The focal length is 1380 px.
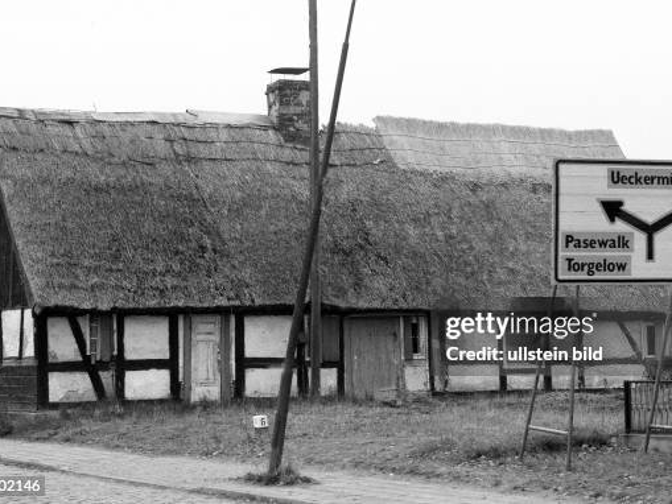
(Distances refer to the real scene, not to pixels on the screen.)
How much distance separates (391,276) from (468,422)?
1002 centimetres

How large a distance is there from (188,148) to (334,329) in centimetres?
593

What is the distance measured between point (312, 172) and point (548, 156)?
13.3 metres

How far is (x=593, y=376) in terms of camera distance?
120ft

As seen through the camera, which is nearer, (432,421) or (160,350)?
(432,421)

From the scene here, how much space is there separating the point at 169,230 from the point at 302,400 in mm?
5240

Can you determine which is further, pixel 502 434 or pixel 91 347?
pixel 91 347

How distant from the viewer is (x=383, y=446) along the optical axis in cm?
2082

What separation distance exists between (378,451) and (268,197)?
597 inches

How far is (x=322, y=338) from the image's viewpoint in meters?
33.6

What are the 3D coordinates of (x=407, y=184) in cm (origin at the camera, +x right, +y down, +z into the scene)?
(192, -184, 3729)

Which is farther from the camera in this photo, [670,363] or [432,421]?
[670,363]

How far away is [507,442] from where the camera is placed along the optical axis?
19.3 m

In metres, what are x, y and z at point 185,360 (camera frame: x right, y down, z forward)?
(-3.45, 2.49, 31.71)

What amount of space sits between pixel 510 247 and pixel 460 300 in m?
3.10

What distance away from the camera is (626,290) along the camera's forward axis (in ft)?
123

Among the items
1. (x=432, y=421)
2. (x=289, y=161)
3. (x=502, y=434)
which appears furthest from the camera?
(x=289, y=161)

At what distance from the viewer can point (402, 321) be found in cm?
3445

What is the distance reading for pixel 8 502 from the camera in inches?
631

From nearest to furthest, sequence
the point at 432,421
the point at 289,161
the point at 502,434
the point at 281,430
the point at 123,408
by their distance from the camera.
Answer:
the point at 281,430, the point at 502,434, the point at 432,421, the point at 123,408, the point at 289,161

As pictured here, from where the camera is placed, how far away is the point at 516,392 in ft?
117

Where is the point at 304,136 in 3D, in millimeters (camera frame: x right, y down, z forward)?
(-848, -3095, 37049)

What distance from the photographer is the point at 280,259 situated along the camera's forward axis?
33.4m
